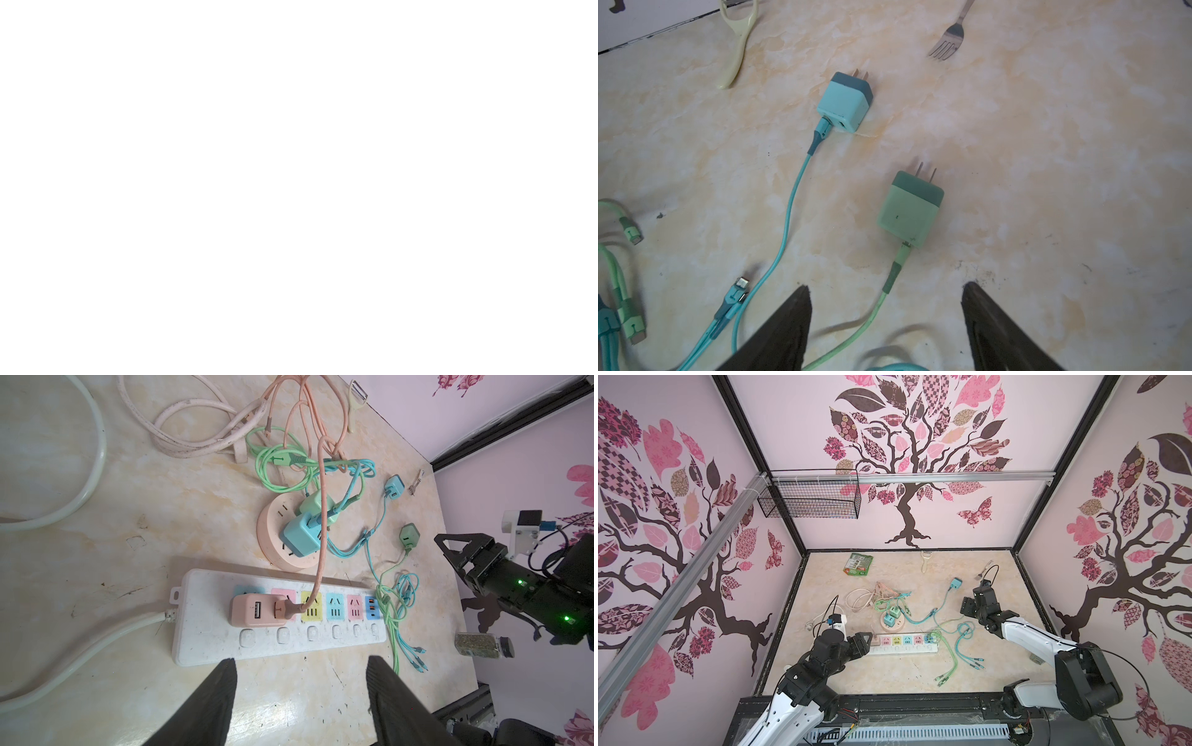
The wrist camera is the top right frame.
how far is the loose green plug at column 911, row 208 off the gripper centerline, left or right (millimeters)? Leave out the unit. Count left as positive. -21
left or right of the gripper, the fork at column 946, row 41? right
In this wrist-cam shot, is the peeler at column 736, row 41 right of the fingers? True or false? false
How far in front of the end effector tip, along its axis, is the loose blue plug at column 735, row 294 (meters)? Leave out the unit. 0.054
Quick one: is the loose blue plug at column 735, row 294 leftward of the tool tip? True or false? true
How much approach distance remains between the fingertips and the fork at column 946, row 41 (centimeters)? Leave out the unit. 20.6
